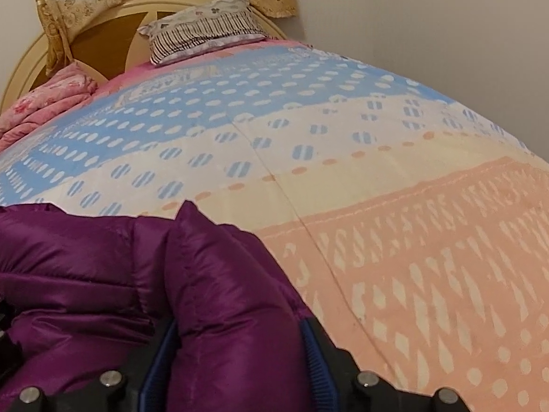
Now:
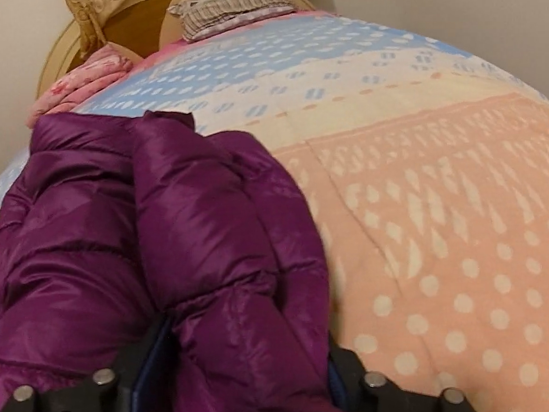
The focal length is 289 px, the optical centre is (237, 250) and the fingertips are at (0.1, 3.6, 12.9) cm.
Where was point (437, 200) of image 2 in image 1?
[442, 304]
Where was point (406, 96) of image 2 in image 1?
[401, 163]
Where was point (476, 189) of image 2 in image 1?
[478, 289]
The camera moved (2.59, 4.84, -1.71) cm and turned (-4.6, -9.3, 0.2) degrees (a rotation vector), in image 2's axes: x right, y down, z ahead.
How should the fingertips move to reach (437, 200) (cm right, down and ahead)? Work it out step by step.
Same point in image 1: (442, 304)
Lens distortion: too large to triangulate
Depth: about 13.2 cm
Right of the camera: about 11.2 cm
Down from the camera: about -2.8 cm
From the fingertips = (right, down, depth) - fingertips = (11.2, -2.8, 13.2) - (0.1, 3.6, 12.9) = (11.1, -6.4, 0.3) cm
Between the fingers? no
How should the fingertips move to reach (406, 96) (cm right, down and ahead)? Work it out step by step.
Same point in image 1: (401, 163)
Lens distortion: too large to triangulate
Depth: about 21.5 cm
Right of the camera: about 16.5 cm
Down from the camera: about -15.0 cm
From the fingertips = (right, down, depth) - fingertips = (16.5, -15.0, 21.5) - (0.1, 3.6, 12.9) = (16.4, -18.6, 8.6) cm
Between the fingers? no
